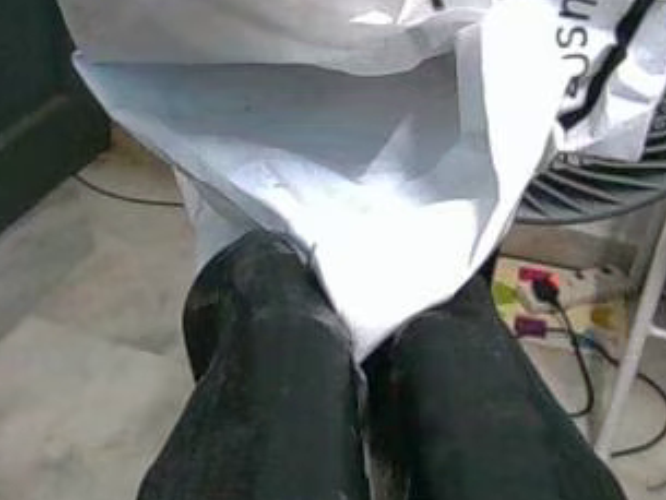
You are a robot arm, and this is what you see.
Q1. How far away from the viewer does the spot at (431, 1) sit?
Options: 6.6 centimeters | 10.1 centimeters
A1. 10.1 centimeters

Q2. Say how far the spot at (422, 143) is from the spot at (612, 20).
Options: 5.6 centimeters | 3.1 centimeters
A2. 3.1 centimeters

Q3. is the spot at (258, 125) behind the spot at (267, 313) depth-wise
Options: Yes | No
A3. Yes

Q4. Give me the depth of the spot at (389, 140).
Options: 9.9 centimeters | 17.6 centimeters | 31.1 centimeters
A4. 9.9 centimeters

